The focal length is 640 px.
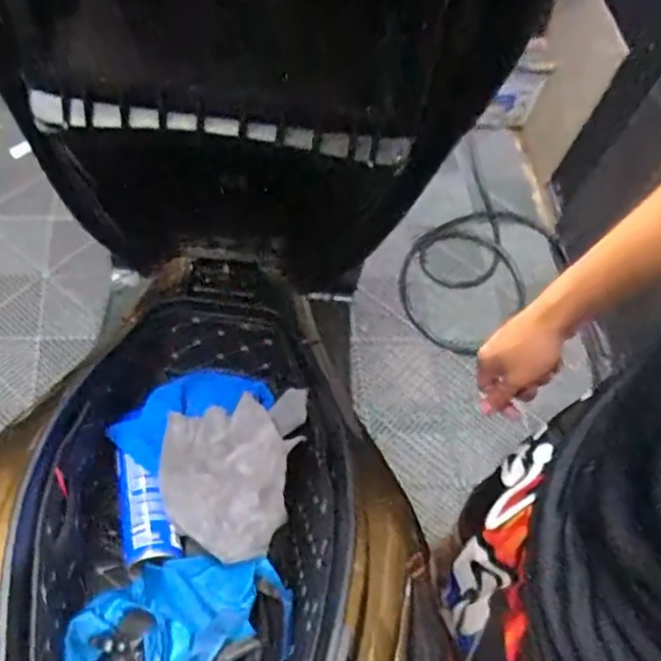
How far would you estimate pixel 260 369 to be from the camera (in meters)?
0.926

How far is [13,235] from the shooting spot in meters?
1.714

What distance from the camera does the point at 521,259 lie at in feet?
6.344

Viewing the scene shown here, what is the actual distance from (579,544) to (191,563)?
0.380 metres

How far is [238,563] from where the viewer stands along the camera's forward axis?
2.097 ft

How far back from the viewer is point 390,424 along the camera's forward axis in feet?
5.207

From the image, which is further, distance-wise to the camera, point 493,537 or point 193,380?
point 193,380

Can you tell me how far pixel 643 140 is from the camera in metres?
1.937

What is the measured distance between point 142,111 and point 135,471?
432 mm

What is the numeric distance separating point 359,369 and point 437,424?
234 mm

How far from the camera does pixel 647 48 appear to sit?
1.859 m

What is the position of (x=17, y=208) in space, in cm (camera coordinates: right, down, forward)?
(-88.2, -32.9, 178.2)

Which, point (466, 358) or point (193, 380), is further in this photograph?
point (466, 358)

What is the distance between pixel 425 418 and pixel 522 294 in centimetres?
47.1

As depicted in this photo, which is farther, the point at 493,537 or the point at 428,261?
the point at 428,261

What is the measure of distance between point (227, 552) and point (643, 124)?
172.5 cm

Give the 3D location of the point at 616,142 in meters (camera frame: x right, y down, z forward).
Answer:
(0.732, -0.458, 1.951)

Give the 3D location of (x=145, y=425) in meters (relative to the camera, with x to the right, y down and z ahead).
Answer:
(-0.233, 0.122, 0.766)

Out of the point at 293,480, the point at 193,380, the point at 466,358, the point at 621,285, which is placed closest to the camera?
the point at 621,285

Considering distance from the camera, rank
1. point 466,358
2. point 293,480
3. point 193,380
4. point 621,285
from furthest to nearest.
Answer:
point 466,358 → point 193,380 → point 293,480 → point 621,285

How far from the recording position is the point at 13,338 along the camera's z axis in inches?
60.45

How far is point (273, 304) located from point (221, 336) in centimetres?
8.4

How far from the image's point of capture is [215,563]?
641 mm
